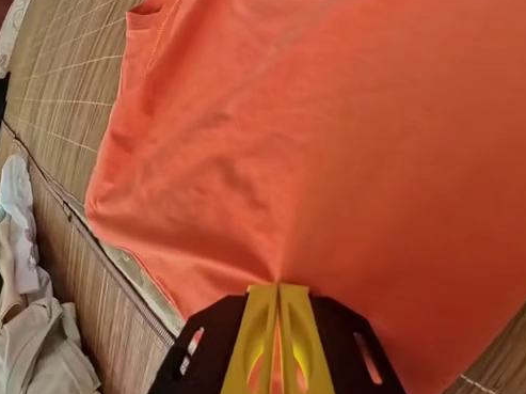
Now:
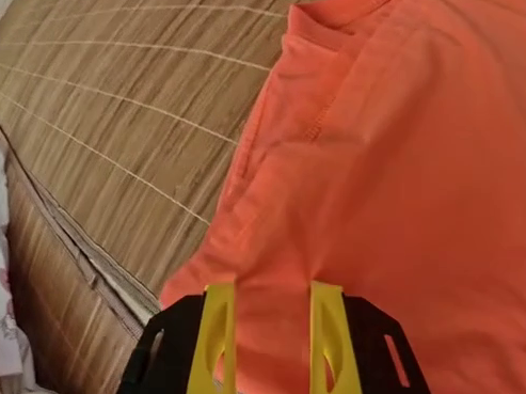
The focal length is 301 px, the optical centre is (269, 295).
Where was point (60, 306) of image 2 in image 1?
[60, 243]
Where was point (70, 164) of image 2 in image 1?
[58, 153]
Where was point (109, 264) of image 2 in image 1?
[76, 203]
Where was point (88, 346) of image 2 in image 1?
[72, 261]
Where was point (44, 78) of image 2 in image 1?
[42, 101]
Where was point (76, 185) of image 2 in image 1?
[61, 164]
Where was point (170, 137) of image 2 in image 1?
[94, 117]
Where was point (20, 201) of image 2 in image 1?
[38, 187]
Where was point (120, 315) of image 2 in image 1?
[81, 232]
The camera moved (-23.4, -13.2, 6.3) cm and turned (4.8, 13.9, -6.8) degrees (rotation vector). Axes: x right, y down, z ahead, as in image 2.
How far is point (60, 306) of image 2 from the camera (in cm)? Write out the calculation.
Match in image 1: (60, 243)
Lens distortion: too large to triangulate
Depth by eye ≈ 33.2 cm
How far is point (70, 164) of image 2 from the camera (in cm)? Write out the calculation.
Match in image 1: (58, 153)
Lens distortion: too large to triangulate
Depth by eye ≈ 33.0 cm
